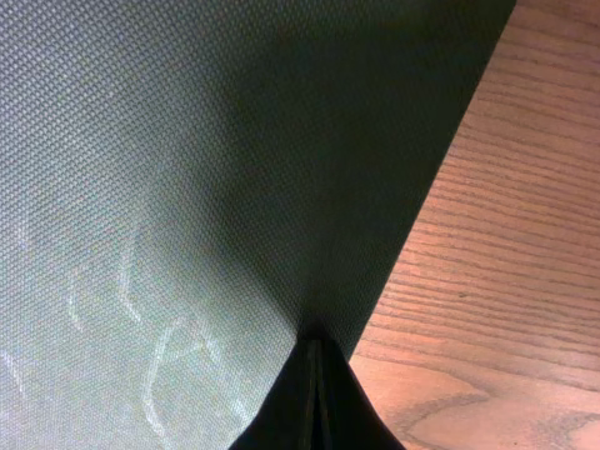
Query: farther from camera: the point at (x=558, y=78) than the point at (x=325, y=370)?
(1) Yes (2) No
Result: 1
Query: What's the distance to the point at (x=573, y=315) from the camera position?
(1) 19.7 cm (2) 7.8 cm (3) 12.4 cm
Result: 1
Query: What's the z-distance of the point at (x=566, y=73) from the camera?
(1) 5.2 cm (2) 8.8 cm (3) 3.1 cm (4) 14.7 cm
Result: 4
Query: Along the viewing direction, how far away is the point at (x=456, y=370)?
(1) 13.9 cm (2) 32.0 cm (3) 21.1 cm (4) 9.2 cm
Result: 3
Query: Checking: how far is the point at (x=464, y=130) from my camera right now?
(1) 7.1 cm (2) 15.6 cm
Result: 2
